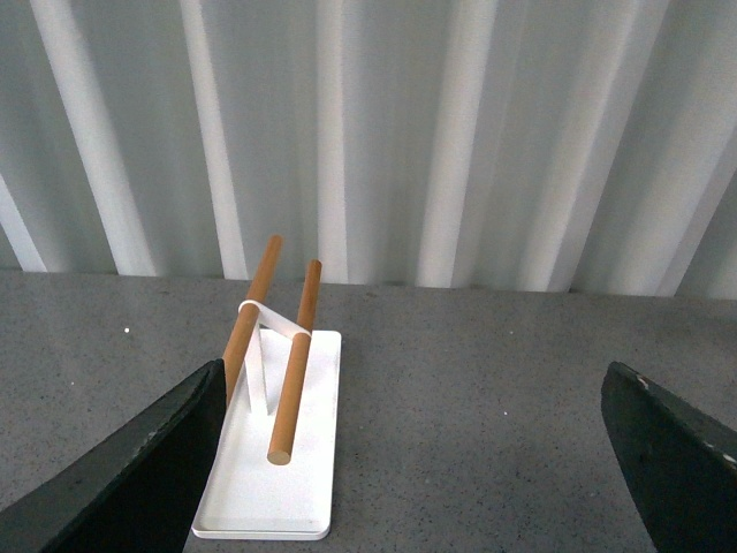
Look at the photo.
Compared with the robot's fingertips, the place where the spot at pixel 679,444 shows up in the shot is lower.
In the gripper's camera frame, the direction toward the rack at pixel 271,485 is down.
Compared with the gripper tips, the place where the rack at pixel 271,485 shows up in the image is lower.
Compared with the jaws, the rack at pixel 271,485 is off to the left.
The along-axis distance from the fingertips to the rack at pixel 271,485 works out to 17.6 cm.
